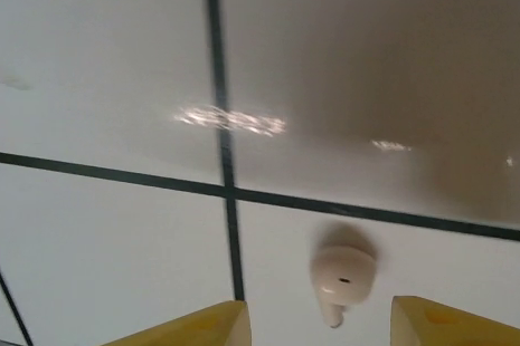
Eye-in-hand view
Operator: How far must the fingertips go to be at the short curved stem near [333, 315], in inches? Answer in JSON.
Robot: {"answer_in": 1.5}
